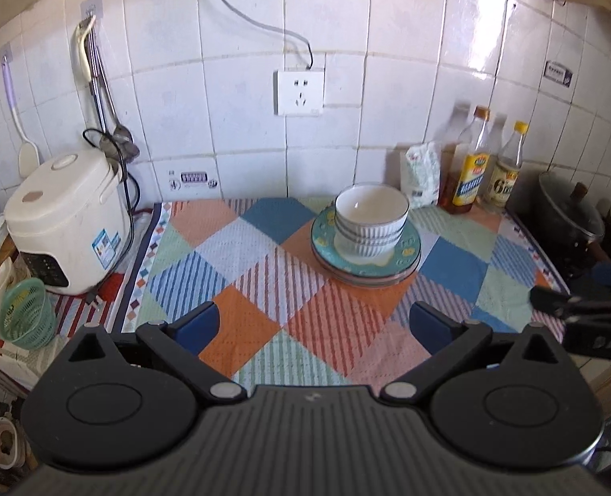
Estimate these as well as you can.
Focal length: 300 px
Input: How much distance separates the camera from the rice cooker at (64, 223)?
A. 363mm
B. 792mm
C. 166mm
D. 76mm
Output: A
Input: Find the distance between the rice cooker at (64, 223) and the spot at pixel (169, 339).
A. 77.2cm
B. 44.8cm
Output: B
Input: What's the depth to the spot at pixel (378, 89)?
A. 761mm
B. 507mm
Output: B
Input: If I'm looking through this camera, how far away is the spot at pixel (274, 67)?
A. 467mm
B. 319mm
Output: A
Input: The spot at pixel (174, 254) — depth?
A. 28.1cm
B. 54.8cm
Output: B
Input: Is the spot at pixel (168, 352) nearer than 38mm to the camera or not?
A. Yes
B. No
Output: B
